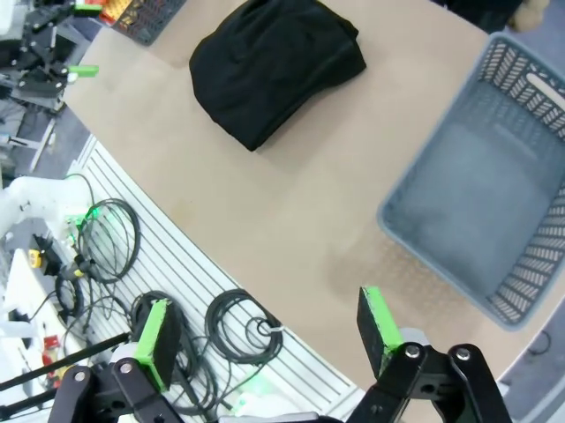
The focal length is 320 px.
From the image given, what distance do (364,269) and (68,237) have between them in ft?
2.689

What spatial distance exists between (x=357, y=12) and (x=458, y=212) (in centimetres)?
37.4

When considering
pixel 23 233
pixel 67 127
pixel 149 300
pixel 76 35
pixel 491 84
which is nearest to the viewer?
pixel 491 84

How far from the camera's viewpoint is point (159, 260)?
0.756m

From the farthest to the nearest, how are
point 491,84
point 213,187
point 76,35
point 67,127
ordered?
1. point 67,127
2. point 76,35
3. point 213,187
4. point 491,84

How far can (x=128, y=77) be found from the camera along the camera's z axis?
63.0 centimetres

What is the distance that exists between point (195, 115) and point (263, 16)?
0.721 feet

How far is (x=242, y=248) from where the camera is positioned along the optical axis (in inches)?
20.59

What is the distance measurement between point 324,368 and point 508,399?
1.217 meters

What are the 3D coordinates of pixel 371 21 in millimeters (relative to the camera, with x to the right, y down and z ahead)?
(152, -336, 459)

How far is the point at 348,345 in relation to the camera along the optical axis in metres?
0.462

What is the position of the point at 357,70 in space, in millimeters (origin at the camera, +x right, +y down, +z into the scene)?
(117, -228, 448)

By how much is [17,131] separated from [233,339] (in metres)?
3.100

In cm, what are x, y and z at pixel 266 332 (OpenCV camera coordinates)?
(-3.3, 23.6, 64.2)

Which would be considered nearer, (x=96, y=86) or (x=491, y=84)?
(x=491, y=84)

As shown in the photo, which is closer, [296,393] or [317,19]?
[317,19]

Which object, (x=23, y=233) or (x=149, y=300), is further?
(x=23, y=233)

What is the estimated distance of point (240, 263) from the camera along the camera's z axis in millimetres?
523

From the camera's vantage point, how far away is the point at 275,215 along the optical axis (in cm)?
50.5

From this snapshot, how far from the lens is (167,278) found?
748 millimetres

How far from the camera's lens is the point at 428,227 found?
1.398 feet

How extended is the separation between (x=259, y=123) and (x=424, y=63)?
0.917 ft

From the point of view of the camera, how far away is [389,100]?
1.474 feet
